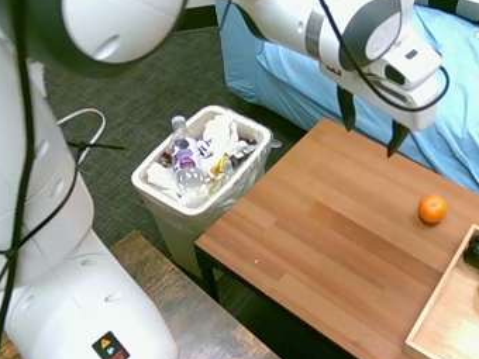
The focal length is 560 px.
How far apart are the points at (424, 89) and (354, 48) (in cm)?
15.6
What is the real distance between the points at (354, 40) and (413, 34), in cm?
16.1
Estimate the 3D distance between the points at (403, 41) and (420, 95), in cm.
7.4
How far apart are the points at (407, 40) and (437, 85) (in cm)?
7.3
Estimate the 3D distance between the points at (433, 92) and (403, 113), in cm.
5.4
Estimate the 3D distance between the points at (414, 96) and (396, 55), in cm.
5.9
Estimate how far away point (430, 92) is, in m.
0.745
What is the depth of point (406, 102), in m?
0.767
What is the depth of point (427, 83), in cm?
74.0
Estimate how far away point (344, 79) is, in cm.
85.4
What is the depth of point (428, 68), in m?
0.726
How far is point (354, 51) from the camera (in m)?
0.634
